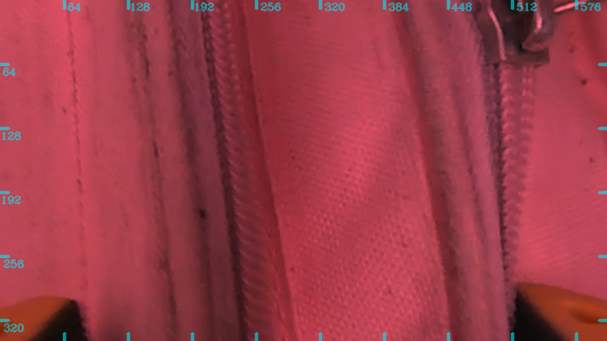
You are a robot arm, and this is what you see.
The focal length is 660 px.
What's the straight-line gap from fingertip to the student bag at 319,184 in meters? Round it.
The gap is 0.02 m.
